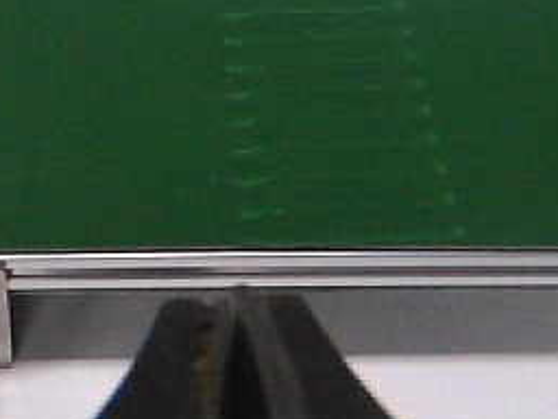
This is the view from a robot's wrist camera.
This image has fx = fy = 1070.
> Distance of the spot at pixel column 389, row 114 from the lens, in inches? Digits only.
16.3
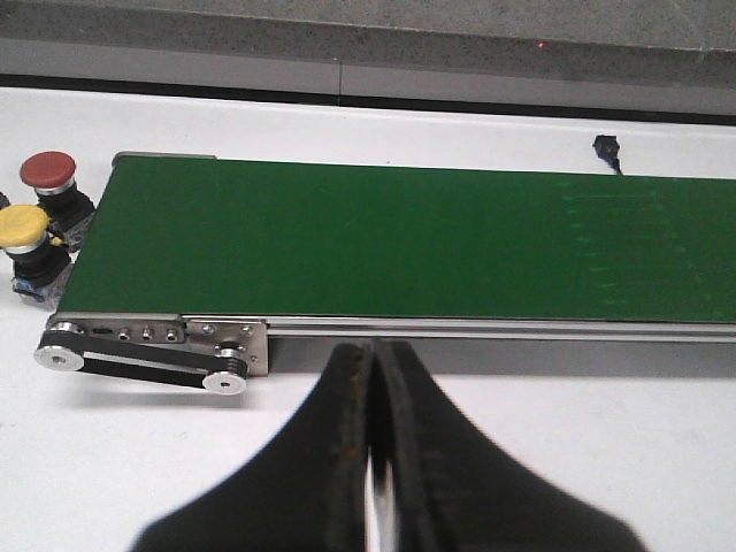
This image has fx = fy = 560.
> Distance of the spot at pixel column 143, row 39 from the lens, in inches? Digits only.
22.5
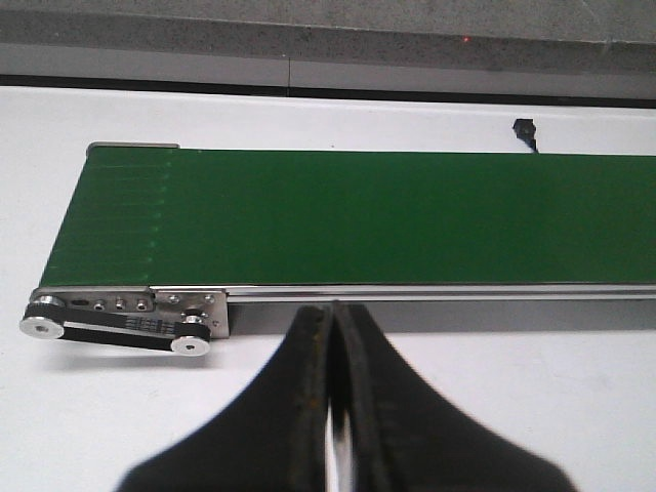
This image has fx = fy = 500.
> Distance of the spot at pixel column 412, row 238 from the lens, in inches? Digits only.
15.8
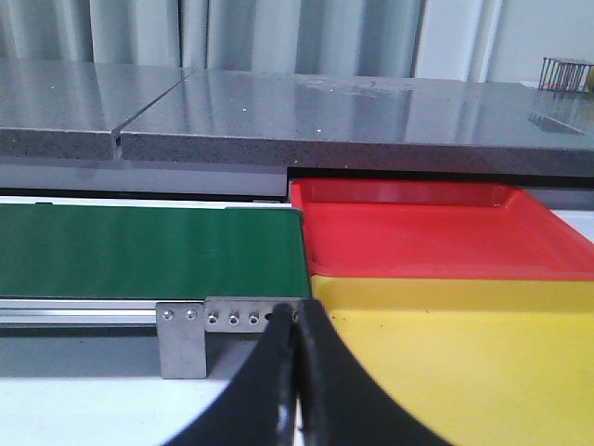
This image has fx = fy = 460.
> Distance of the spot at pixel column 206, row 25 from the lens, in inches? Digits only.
43.3
